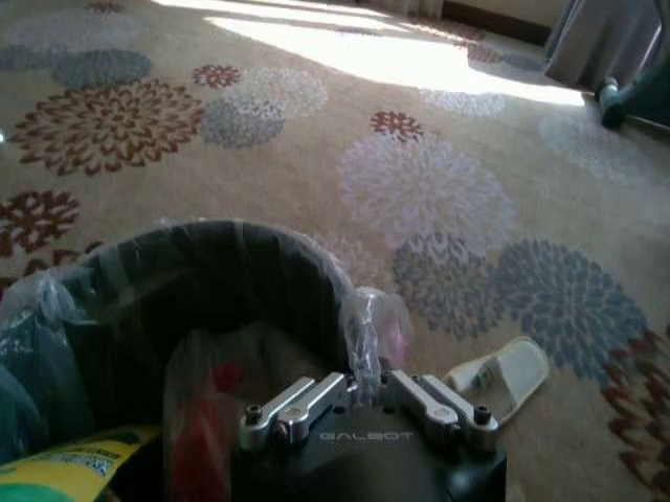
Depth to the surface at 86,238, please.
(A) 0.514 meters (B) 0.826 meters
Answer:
(B) 0.826 meters
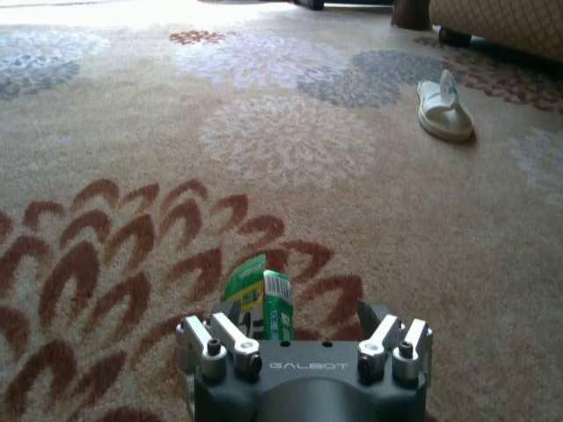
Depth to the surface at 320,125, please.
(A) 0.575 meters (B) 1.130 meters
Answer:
(A) 0.575 meters
